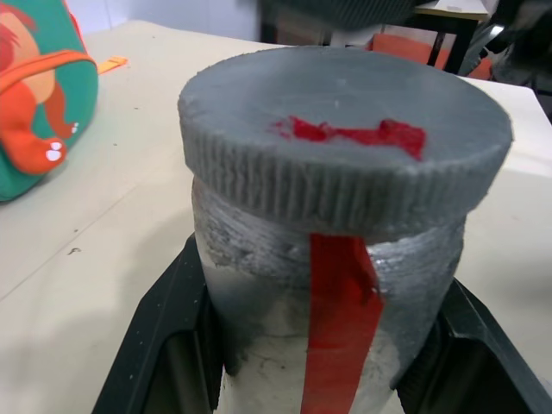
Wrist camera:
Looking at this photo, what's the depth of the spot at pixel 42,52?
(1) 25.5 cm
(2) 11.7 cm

1

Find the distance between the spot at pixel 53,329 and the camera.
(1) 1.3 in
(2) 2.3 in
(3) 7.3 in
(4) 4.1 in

3

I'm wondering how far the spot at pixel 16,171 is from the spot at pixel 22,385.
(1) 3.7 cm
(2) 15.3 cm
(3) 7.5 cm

2

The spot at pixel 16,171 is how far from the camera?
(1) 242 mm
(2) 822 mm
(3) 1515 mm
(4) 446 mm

1

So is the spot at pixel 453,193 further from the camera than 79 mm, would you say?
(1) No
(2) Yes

1

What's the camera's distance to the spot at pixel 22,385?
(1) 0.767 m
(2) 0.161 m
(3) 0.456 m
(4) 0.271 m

2

